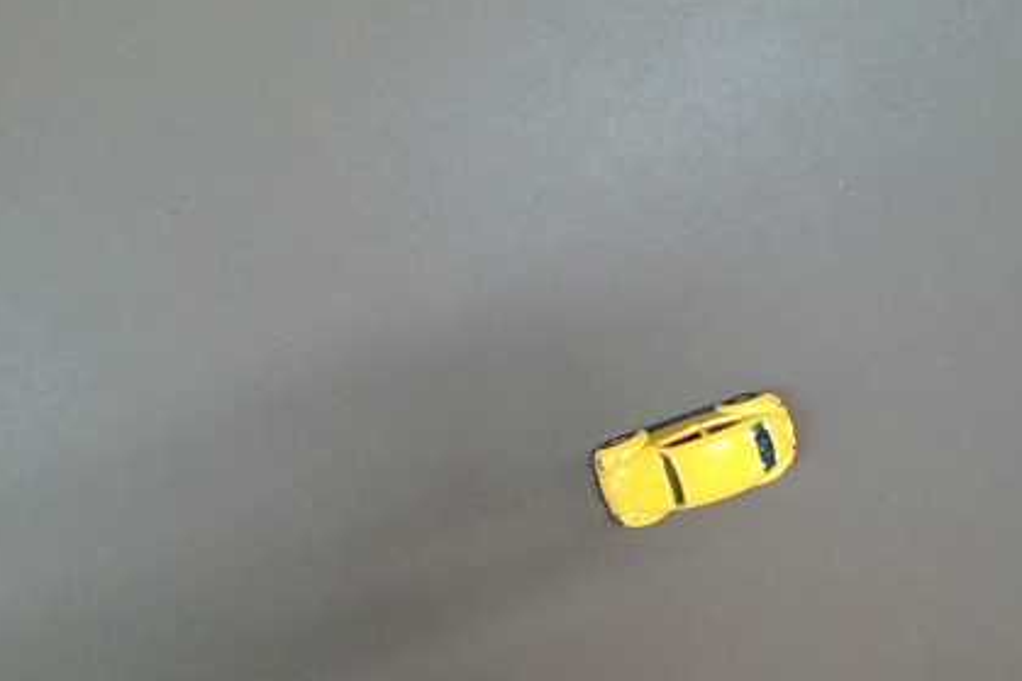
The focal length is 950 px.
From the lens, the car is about 484 mm away.
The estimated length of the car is 107 mm.
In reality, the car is 48 mm wide.
